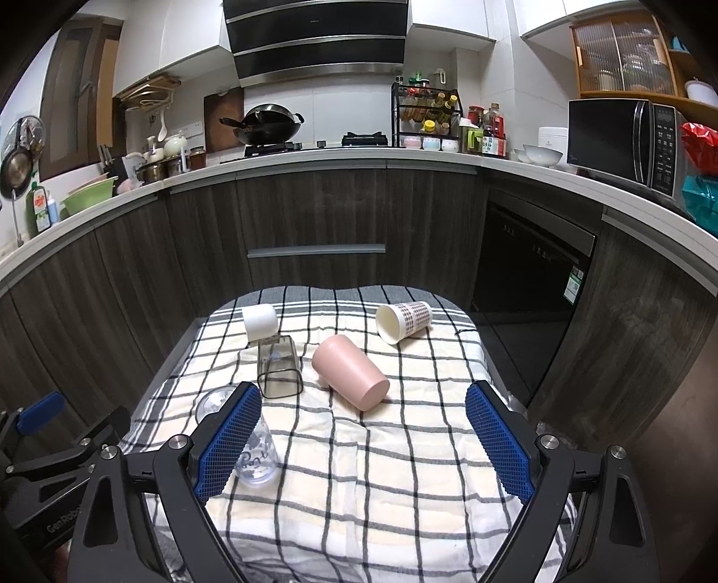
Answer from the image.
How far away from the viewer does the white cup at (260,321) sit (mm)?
492 millimetres
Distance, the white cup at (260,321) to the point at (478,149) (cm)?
111.1 centimetres
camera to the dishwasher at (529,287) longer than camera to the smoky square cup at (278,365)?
yes
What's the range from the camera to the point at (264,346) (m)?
0.425 metres
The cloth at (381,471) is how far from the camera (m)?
0.298 metres
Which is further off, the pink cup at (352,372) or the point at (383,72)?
the point at (383,72)
